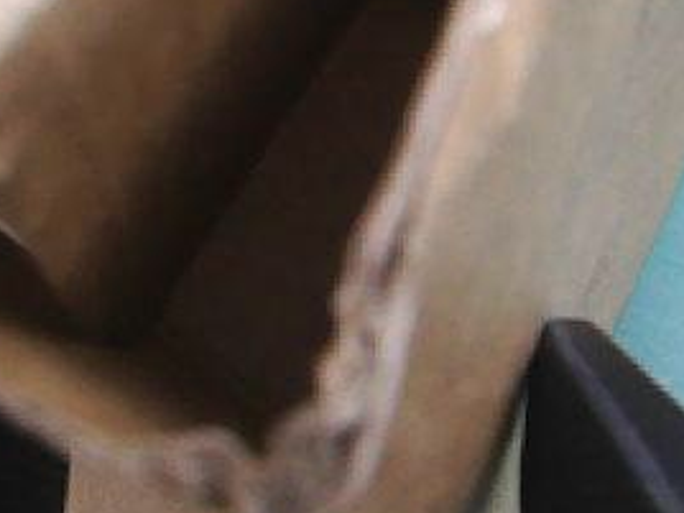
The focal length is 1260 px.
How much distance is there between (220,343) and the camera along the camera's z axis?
0.230m

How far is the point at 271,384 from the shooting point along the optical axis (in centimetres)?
22.8

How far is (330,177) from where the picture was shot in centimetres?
23.4

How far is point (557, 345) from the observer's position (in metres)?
0.114

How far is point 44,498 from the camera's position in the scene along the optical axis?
11.3 centimetres

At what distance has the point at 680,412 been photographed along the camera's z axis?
105mm
